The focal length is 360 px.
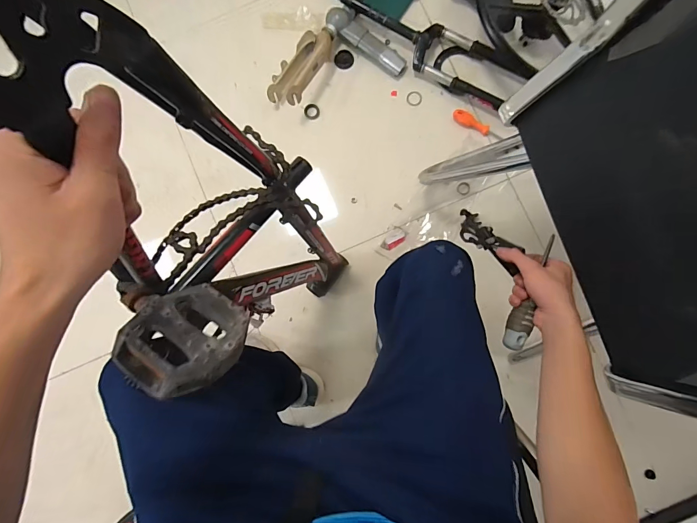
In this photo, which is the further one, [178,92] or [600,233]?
[600,233]

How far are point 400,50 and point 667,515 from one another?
1.36 meters

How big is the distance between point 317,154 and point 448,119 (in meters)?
0.38

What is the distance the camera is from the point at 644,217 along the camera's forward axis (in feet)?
1.47

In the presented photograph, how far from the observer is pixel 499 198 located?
39.15 inches

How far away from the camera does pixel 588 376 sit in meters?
0.39

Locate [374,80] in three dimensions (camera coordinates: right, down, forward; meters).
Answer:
(0.076, -0.521, 1.042)

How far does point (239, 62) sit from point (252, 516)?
1134mm

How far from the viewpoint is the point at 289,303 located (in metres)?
0.98

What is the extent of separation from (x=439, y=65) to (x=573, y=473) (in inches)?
41.04

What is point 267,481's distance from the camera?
1.554 feet

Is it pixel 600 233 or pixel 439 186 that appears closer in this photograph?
pixel 600 233

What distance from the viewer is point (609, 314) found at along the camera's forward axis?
51.1 cm

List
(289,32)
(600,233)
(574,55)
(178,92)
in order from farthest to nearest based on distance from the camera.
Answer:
(289,32) → (600,233) → (574,55) → (178,92)

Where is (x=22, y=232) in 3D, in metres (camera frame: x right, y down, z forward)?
(-0.171, -0.015, 0.192)

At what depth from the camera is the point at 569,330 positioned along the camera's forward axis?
0.42 metres

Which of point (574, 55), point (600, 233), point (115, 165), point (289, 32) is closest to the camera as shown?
point (115, 165)

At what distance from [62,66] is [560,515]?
49.6 cm

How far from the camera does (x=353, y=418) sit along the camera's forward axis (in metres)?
0.46

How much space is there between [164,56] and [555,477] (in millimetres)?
479

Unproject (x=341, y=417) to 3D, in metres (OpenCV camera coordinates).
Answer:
(-0.008, 0.203, 0.466)

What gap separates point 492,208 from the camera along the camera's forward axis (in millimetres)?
992

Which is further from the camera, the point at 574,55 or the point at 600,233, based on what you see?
the point at 600,233
